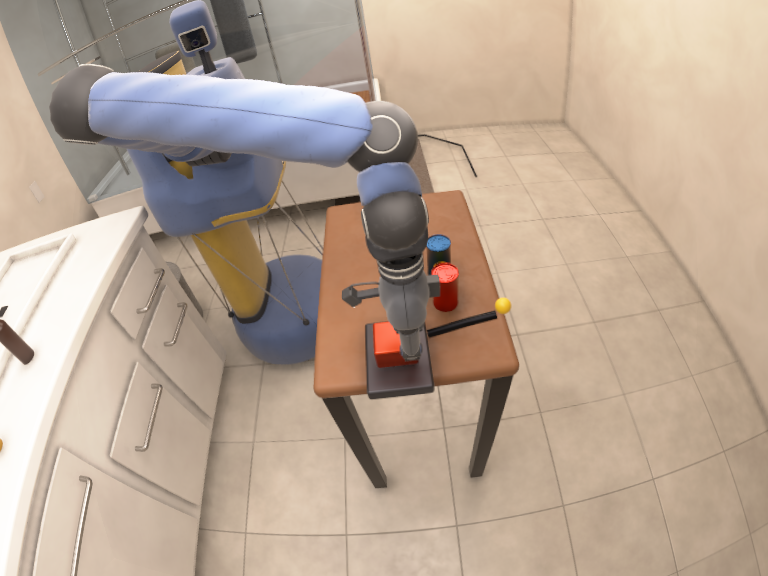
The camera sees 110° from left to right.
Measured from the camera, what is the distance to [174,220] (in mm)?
1151

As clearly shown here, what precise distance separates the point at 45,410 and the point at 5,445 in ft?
0.499

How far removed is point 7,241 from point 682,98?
146.13 inches

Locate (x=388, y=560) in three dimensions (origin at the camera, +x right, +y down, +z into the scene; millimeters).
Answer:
(15, 906, 1116)

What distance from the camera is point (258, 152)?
426 millimetres

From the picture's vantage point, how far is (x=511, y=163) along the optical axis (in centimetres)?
261.1

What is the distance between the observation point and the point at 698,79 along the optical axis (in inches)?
51.65

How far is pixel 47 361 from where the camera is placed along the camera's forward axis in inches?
28.54

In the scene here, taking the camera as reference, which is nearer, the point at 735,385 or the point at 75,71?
the point at 75,71

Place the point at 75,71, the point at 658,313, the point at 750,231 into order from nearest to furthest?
1. the point at 75,71
2. the point at 750,231
3. the point at 658,313

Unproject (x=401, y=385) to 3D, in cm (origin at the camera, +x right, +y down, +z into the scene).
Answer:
(3.1, 17.1, 68.4)

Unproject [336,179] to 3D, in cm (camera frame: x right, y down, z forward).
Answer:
(-26.9, -61.4, 219.5)

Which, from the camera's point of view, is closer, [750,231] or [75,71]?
[75,71]

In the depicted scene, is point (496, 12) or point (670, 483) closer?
point (670, 483)

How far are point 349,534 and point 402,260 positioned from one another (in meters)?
1.117

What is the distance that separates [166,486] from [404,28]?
2.984m

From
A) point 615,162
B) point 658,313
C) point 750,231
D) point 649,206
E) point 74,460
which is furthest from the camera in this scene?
point 615,162

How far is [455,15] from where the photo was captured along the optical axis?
7.771ft

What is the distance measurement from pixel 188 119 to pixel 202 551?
58.33 inches

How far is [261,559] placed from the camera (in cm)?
114.2

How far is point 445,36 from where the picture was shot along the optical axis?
2490mm

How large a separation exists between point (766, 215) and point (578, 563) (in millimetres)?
1541

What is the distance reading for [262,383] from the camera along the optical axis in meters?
1.663
